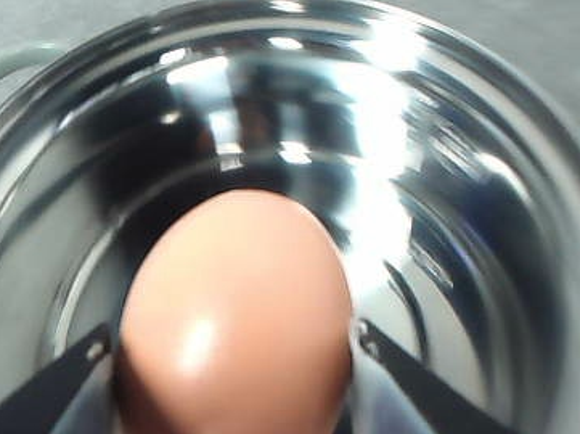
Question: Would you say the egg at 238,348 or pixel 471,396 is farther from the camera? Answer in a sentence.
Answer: Of the egg at 238,348 and pixel 471,396, the more distant from the viewpoint is pixel 471,396.

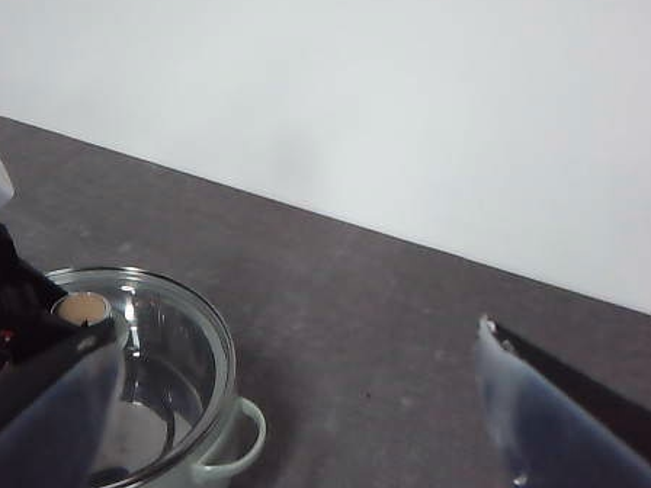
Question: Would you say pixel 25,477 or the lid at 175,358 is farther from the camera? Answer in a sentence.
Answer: Of pixel 25,477 and the lid at 175,358, the more distant from the viewpoint is the lid at 175,358.

